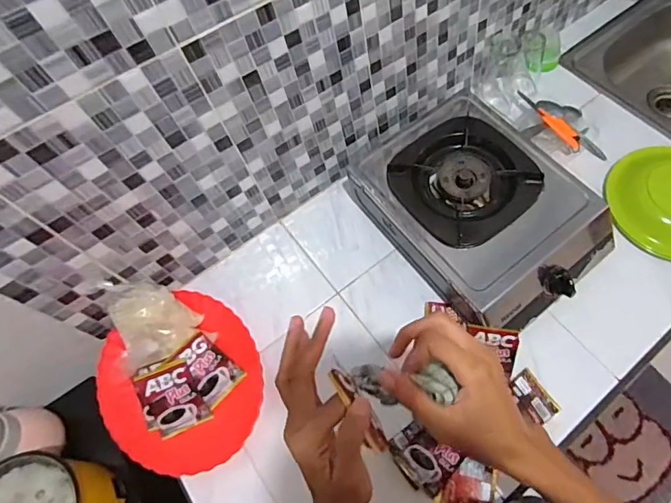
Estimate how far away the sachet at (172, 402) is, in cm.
68.5
